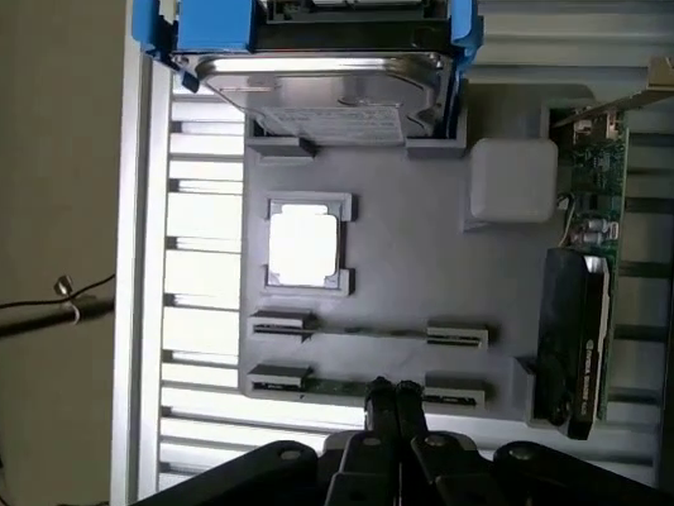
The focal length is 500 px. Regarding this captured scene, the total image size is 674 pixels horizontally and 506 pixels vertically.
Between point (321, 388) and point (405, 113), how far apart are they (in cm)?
17.6

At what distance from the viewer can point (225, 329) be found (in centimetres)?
33.9

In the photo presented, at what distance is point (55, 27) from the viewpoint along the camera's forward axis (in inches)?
51.21

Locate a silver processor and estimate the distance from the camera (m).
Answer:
(301, 244), 0.309 m

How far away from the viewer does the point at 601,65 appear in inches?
11.68

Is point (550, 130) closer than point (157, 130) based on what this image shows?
Yes

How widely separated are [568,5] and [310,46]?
0.21 metres

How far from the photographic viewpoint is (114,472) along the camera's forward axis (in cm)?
35.2

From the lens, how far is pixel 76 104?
128.8 centimetres

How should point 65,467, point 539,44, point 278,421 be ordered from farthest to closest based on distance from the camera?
point 65,467 > point 278,421 > point 539,44

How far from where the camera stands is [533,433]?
30.3cm

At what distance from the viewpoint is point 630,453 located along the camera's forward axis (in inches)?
11.60

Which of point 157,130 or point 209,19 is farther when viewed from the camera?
point 157,130

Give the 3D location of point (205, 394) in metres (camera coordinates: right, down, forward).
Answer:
(-0.090, 0.097, 0.342)

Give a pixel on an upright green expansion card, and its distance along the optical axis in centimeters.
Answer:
(582, 321), 22.8 centimeters

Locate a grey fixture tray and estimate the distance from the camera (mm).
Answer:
(406, 258), 310 mm

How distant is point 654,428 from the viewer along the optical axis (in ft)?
0.96

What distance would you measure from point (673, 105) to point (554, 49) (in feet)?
0.25

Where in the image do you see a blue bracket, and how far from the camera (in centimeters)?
(219, 23), 17.0 centimeters

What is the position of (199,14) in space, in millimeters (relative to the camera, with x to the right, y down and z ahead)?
(-47, -81, 171)

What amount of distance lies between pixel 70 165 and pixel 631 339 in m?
1.35
